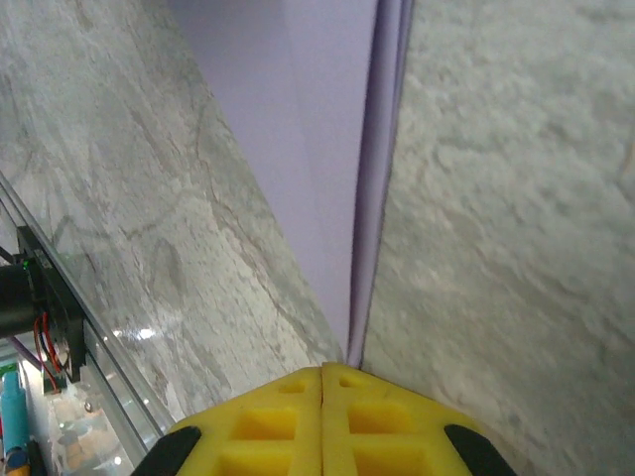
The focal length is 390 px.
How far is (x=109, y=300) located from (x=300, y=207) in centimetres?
18.4

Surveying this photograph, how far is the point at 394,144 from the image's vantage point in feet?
0.244

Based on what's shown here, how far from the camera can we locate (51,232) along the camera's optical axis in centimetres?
32.5

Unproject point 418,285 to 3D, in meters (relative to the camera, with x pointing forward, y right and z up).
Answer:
(0.075, 0.019, -0.009)

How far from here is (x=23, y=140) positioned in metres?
0.356

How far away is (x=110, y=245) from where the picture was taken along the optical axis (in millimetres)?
211

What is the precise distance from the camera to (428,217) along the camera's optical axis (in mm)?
71

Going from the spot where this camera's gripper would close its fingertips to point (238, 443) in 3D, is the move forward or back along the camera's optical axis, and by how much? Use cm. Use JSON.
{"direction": "back", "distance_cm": 3.4}

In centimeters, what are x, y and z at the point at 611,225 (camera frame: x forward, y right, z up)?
(5.2, 4.0, 0.2)

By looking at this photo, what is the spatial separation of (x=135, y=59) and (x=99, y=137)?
63mm

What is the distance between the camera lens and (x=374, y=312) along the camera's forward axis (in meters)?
0.084

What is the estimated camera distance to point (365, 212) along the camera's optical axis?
0.264ft

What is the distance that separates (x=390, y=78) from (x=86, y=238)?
23.8cm

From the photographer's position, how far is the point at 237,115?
109 millimetres

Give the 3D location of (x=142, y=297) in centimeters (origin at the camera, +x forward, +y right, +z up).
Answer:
(18.6, -8.5, -2.8)

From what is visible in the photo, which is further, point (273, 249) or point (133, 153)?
point (133, 153)

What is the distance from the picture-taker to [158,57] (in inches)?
5.47

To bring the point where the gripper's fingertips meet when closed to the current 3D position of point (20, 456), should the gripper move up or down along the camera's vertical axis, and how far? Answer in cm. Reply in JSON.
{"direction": "down", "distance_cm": 28.8}

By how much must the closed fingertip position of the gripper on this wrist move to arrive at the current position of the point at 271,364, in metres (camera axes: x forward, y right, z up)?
(0.022, -0.015, -0.002)

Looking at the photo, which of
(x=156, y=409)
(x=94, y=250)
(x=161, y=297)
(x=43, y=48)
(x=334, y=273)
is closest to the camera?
(x=334, y=273)

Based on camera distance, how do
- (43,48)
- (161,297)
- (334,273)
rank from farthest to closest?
(43,48) → (161,297) → (334,273)

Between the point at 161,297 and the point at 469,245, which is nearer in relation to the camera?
the point at 469,245

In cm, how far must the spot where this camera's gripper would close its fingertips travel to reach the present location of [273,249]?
3.7

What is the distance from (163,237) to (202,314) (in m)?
0.039

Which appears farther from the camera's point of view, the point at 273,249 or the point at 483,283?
the point at 273,249

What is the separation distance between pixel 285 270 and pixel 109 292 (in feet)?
0.549

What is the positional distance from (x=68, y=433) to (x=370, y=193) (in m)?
0.447
